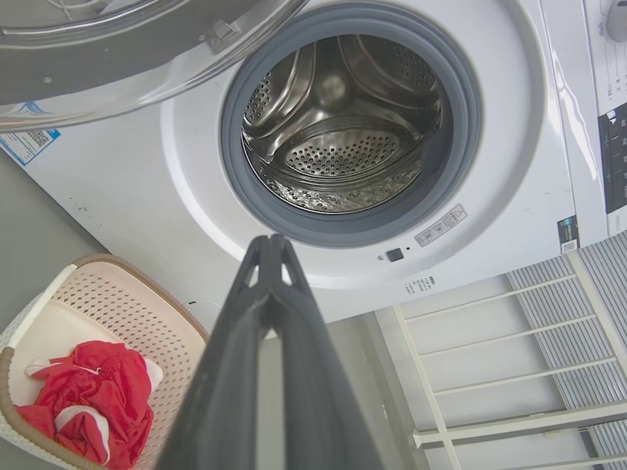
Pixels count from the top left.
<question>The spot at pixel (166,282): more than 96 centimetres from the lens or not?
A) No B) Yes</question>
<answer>A</answer>
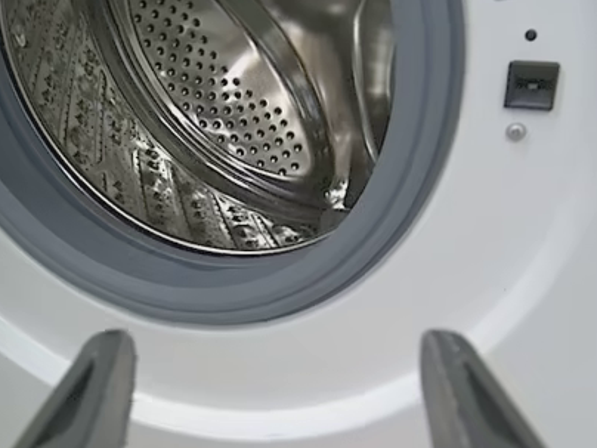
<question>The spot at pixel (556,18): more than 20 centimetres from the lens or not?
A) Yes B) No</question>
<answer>A</answer>
